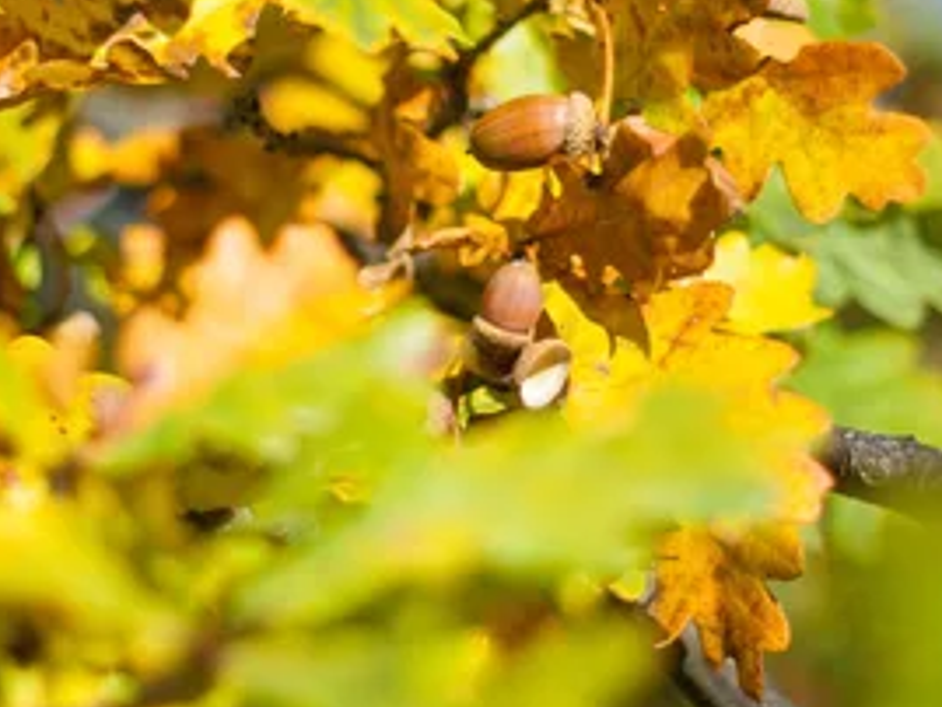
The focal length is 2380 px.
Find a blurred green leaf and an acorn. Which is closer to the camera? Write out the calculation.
Blurred green leaf: at (537, 505), depth: about 35.1 cm
Acorn: at (537, 131), depth: about 50.0 cm
Compare the depths: 35.1 < 50.0
Closer: blurred green leaf
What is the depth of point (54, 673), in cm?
41.1
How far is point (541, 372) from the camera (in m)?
0.480
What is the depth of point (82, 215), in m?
0.630
